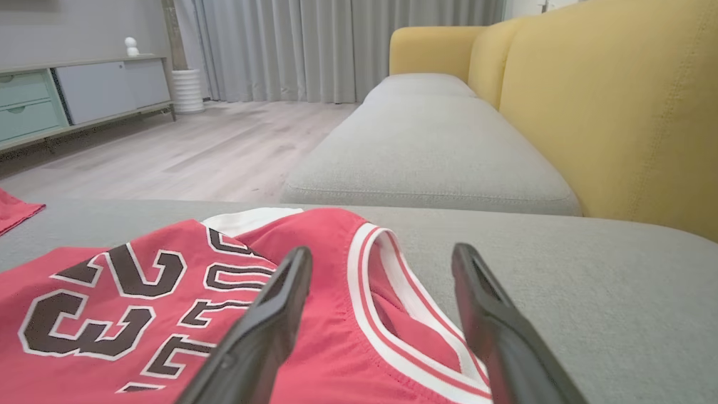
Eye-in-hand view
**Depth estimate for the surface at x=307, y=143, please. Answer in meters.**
It's about 2.26m away.

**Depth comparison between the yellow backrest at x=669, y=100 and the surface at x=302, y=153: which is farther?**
The surface at x=302, y=153 sits farther back.

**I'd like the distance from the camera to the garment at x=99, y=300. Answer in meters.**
About 0.24m from the camera.

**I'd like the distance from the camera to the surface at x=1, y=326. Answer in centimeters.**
22cm from the camera.

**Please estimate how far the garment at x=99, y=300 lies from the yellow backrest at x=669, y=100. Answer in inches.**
The distance is about 27in.

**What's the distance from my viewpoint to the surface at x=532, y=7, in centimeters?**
The camera is 221cm from the surface at x=532, y=7.

